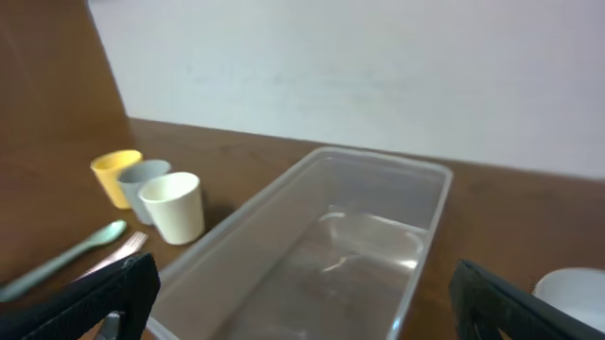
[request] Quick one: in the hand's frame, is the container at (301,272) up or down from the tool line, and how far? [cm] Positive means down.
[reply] 19.6
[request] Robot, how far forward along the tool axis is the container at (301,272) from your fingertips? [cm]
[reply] 21.2
